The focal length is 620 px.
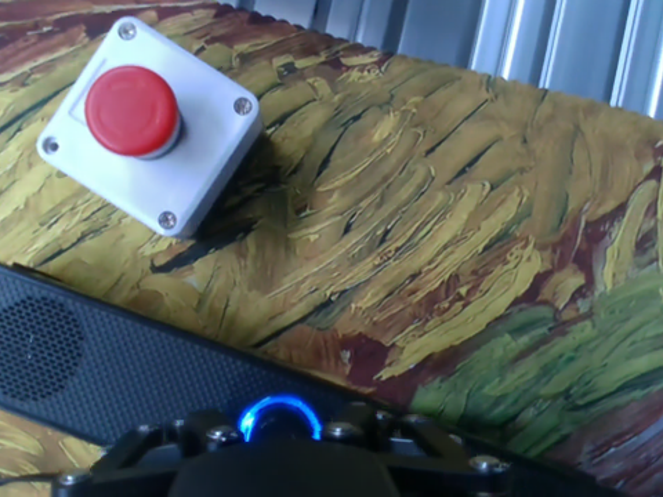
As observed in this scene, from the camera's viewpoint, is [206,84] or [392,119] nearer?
[206,84]

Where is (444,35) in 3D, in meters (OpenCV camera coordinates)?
(0.059, -0.112, 0.331)

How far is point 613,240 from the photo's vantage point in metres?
0.331

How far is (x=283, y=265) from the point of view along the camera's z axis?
1.057 ft

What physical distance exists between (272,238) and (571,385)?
0.169 meters

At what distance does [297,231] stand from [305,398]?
0.299ft

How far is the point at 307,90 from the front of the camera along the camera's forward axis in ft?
1.063

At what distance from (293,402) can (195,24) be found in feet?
0.650

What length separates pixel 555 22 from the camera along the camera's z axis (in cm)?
33.4

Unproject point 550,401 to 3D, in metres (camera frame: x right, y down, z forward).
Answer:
(0.111, 0.077, 0.327)

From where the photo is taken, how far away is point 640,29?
1.102 ft

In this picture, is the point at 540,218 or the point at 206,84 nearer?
the point at 206,84

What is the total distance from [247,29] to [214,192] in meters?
0.103

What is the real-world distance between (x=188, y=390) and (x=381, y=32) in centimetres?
20.5

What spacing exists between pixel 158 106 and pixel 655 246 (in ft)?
0.843

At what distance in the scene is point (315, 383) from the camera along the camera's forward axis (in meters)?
0.272

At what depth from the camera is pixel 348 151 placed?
32.5cm

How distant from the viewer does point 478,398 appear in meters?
0.325

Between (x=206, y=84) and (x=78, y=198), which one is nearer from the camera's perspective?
(x=206, y=84)

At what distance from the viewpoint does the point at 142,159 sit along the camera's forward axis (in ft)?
0.801

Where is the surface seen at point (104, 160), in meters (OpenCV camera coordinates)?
(-0.094, -0.036, 0.252)
